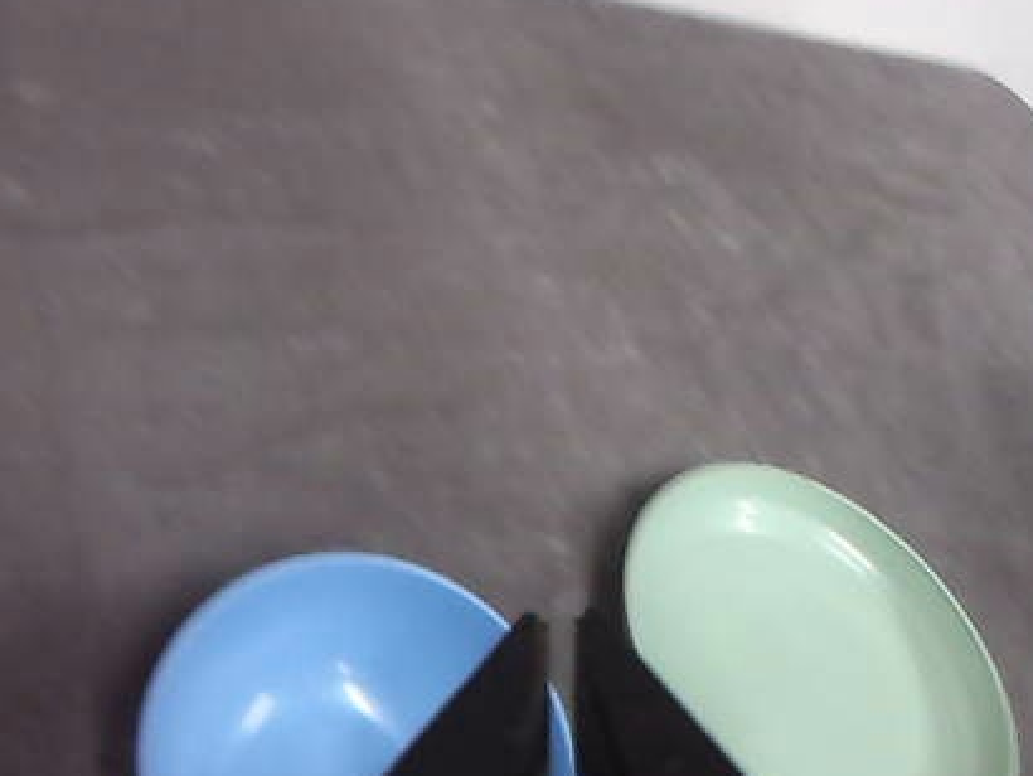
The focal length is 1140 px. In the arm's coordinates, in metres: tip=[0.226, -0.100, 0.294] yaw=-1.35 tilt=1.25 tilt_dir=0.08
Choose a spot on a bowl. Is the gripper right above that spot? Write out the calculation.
Bowl: at (298, 729)
Going straight down, the gripper lands: below the image
Offset right in the image ≈ 0.010 m
Offset up in the image ≈ 0.142 m
Image right, in the arm's axes = (cos(yaw), sin(yaw)) = (cos(-1.35), sin(-1.35)) = (0.219, -0.976)
Image up, in the arm's axes = (-sin(yaw), cos(yaw)) = (0.976, 0.219)
Move = offset right * image right + offset up * image up = 0.010 * (0.219, -0.976) + 0.142 * (0.976, 0.219) = (0.141, 0.021) m
Goal = tip + move = (0.226, -0.100) + (0.141, 0.021) = (0.367, -0.079) m
Length of the move = sqrt(0.141^2 + 0.021^2) = 0.143 m
Lined up (within 0.02 m)? 0.143 >= 0.02, so no
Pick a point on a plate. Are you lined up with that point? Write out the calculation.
Plate: at (810, 668)
Going straight down, the gripper lands: below the image
Offset right in the image ≈ 0.231 m
Offset up in the image ≈ 0.230 m
Image right, in the arm's axes = (cos(yaw), sin(yaw)) = (cos(-1.35), sin(-1.35)) = (0.219, -0.976)
Image up, in the arm's axes = (-sin(yaw), cos(yaw)) = (0.976, 0.219)
Move = offset right * image right + offset up * image up = 0.231 * (0.219, -0.976) + 0.230 * (0.976, 0.219) = (0.275, -0.175) m
Goal = tip + move = (0.226, -0.100) + (0.275, -0.175) = (0.501, -0.275) m
Length of the move = sqrt(0.275^2 + (-0.175)^2) = 0.326 m
Lined up (within 0.02 m)? 0.326 >= 0.02, so no
